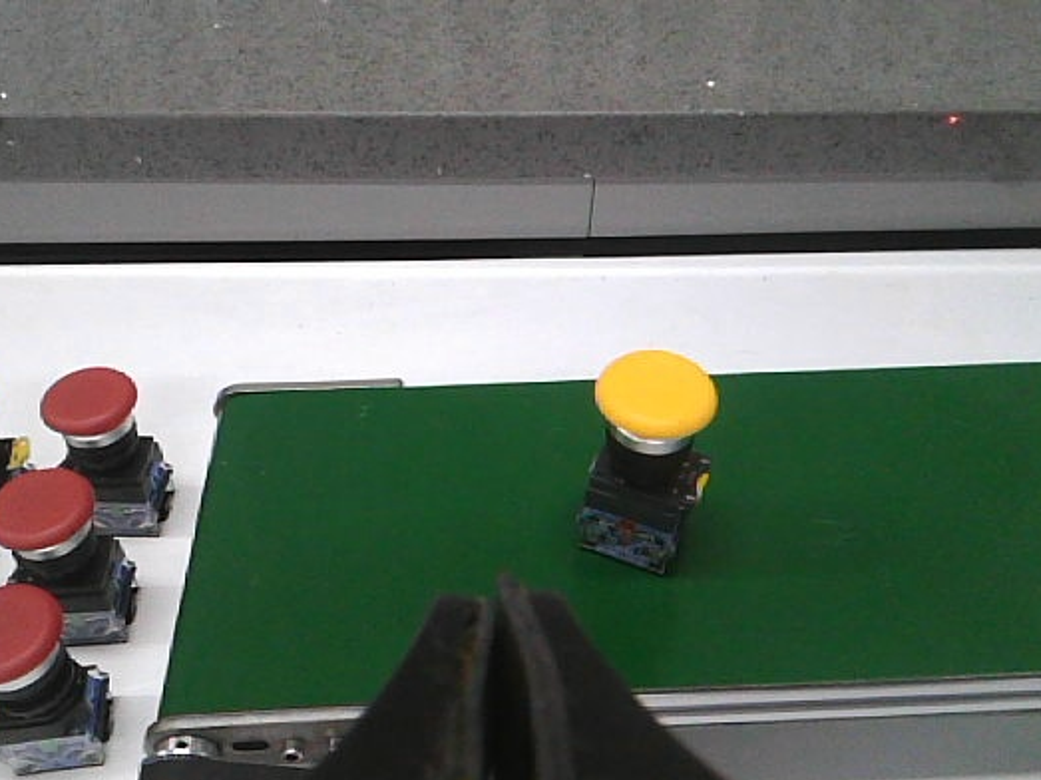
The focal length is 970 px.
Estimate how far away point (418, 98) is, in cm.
53.9
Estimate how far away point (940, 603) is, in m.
0.341
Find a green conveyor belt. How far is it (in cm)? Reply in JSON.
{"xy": [910, 522], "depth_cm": 36.6}
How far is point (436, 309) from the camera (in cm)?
56.3
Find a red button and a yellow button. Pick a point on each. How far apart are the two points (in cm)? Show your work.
Red button: pixel (2, 631), depth ≈ 32.7 cm
Yellow button: pixel (657, 396), depth ≈ 30.1 cm
Difference across the image ≈ 22.7 cm
Depth difference = 32.7 − 30.1 = 2.6 cm
Distance = √(difference across the image² + depth difference²) = √(22.7² + 2.6²) = 22.8 cm
